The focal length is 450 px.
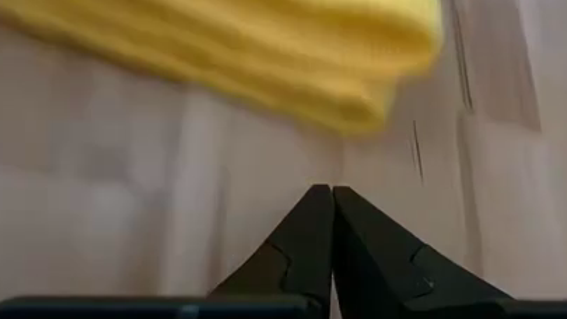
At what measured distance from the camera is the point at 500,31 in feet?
0.573

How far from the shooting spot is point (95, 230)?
3.77 inches

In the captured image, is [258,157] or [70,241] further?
[258,157]

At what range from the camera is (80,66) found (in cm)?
10.4

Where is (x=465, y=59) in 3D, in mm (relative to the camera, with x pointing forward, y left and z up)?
(160, -66, 36)

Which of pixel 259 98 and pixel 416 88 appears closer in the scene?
pixel 259 98

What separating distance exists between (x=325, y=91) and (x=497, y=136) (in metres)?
0.073

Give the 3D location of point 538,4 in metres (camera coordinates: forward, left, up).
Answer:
(0.193, -0.113, 0.069)

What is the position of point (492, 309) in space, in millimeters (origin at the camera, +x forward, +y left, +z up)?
(39, -18, -13)

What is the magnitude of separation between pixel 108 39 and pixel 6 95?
0.025 meters

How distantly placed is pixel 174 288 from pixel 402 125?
81 mm

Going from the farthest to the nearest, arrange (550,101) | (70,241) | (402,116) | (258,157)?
(550,101) → (402,116) → (258,157) → (70,241)

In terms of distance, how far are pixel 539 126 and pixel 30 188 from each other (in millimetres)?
166

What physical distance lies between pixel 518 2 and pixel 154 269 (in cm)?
18.0

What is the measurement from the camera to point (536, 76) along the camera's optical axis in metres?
0.176

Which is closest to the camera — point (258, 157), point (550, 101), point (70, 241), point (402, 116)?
point (70, 241)

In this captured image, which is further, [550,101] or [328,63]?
[550,101]

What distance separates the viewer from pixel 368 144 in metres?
0.130

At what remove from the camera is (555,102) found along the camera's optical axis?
6.93 inches

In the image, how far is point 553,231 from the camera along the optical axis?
15.0 centimetres

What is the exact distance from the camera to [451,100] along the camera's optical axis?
0.151m

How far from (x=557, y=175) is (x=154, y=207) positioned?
14.3 centimetres

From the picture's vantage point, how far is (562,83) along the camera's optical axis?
0.182 meters
